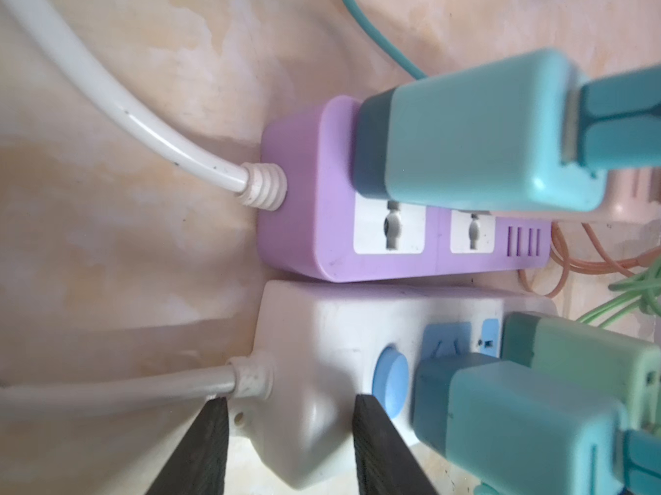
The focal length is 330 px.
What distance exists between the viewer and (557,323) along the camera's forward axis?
0.154 metres

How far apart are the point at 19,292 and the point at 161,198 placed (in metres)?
0.038

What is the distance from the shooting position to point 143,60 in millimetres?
81

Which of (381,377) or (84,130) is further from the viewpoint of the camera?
(381,377)

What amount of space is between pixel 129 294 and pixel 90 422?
0.032 m

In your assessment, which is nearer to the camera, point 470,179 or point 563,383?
point 470,179

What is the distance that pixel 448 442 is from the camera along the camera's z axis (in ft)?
0.368

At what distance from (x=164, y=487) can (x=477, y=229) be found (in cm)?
13.1

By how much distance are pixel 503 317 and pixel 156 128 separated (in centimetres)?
16.0

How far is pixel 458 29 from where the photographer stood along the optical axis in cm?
17.8

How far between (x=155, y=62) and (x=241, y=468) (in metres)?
0.122

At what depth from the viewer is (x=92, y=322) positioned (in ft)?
0.258

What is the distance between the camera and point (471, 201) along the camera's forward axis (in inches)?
3.12

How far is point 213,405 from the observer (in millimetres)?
86

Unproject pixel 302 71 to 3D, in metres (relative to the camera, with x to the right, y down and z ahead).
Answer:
(-0.011, -0.059, 0.115)

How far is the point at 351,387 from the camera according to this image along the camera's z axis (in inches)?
3.99

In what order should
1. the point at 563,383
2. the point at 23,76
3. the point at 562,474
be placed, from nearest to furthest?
the point at 23,76
the point at 562,474
the point at 563,383

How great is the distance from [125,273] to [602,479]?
0.135 m

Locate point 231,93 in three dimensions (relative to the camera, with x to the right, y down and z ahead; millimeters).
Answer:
(-31, -45, 98)

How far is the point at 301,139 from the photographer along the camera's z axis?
0.091 meters

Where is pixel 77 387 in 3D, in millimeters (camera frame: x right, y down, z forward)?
(-65, 33, 78)

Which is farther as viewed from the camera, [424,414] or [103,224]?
[424,414]

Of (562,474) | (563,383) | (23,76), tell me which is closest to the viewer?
(23,76)
